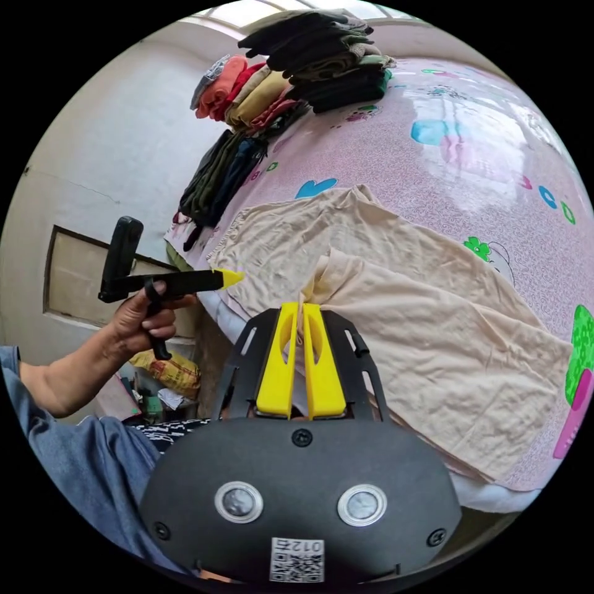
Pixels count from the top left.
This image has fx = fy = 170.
From the camera's viewpoint, the farther of pixel (317, 244) and pixel (183, 352) is pixel (183, 352).
From the camera's viewpoint, the farther of pixel (413, 185) and pixel (181, 337) is pixel (181, 337).
From the camera's viewpoint, the farther of pixel (437, 252) and pixel (273, 240) is pixel (273, 240).
The z-distance from the camera to pixel (219, 346) is 196 cm.
Going straight from pixel (183, 352) to pixel (273, 240) covers 271 cm.
